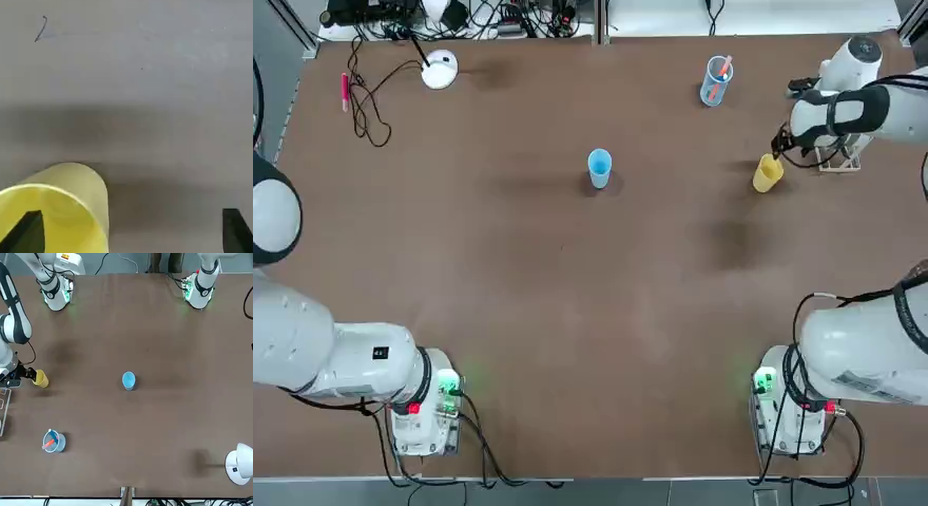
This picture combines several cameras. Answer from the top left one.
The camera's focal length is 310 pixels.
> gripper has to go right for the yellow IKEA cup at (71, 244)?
No
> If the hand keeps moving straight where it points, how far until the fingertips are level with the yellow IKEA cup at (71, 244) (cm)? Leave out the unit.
5.3
